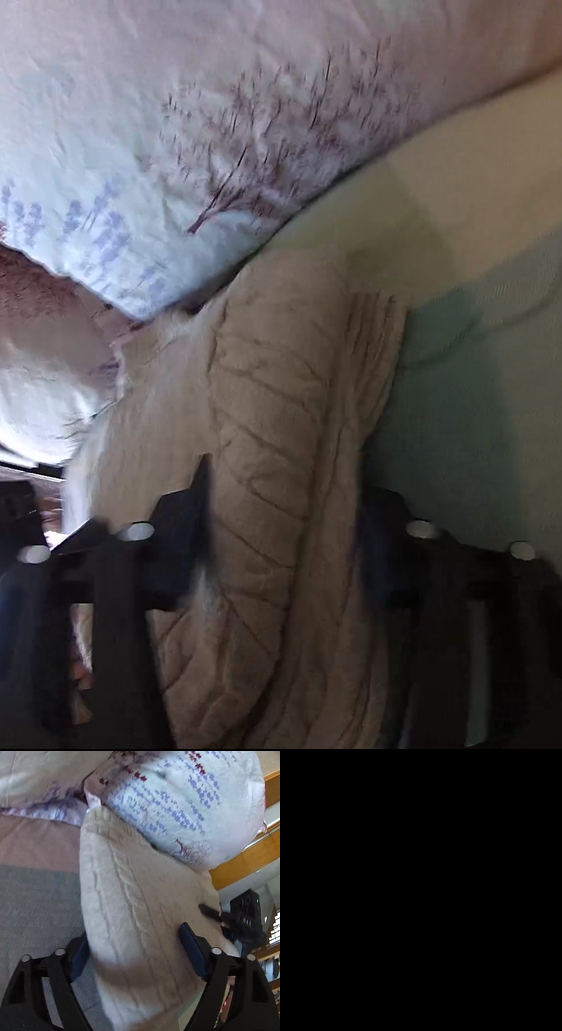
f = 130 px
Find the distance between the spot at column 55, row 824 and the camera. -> 0.118 metres.
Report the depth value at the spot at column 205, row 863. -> The camera is 0.307 metres from the spot at column 205, row 863.
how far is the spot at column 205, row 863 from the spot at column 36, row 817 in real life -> About 0.354 metres, straight-line.
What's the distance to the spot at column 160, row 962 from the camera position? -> Maybe 0.089 metres.
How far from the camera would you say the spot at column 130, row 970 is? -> The spot at column 130, row 970 sits about 0.075 metres away.
